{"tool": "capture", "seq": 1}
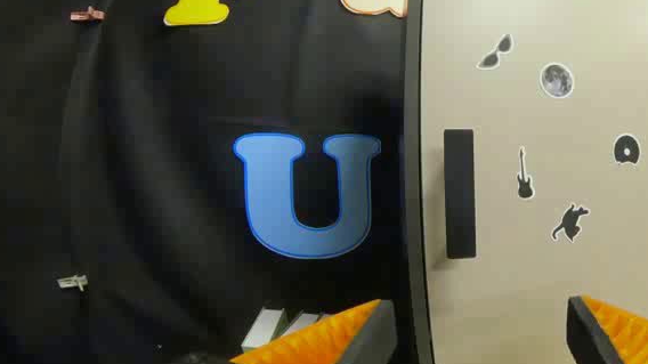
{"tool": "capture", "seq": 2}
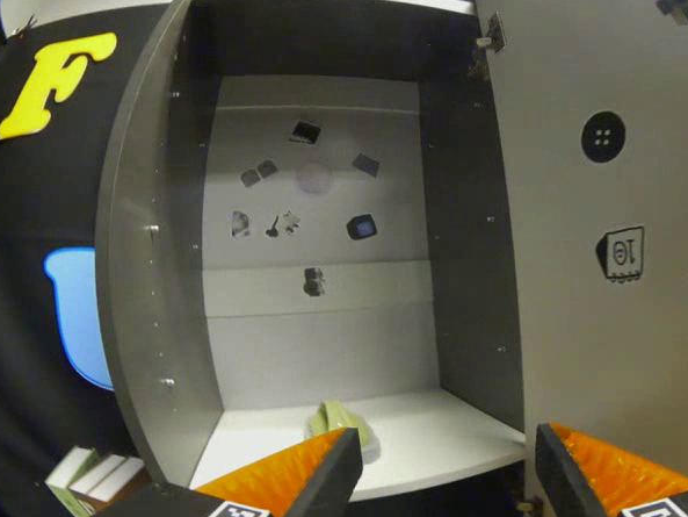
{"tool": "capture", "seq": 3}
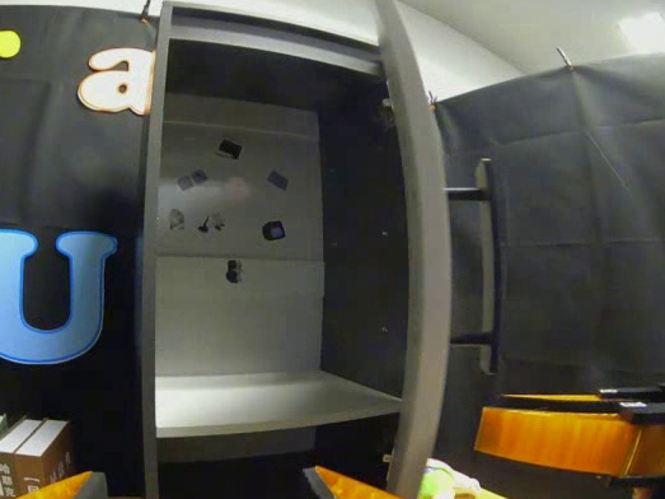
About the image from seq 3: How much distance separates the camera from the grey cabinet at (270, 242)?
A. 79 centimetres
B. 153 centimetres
A
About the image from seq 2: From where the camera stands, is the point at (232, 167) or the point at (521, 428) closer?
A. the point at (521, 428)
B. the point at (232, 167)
A
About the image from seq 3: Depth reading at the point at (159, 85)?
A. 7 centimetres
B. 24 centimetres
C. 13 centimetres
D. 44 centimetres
D
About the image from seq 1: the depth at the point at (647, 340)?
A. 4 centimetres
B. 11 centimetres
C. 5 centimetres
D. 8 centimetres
D
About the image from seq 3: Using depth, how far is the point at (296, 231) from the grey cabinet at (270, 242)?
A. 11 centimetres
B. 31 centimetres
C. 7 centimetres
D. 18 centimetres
C
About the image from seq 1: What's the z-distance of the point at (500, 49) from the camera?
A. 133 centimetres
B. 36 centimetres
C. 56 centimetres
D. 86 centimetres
B
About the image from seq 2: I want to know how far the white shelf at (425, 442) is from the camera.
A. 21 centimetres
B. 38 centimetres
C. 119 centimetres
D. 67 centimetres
B
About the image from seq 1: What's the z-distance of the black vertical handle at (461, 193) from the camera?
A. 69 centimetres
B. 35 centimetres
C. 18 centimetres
B
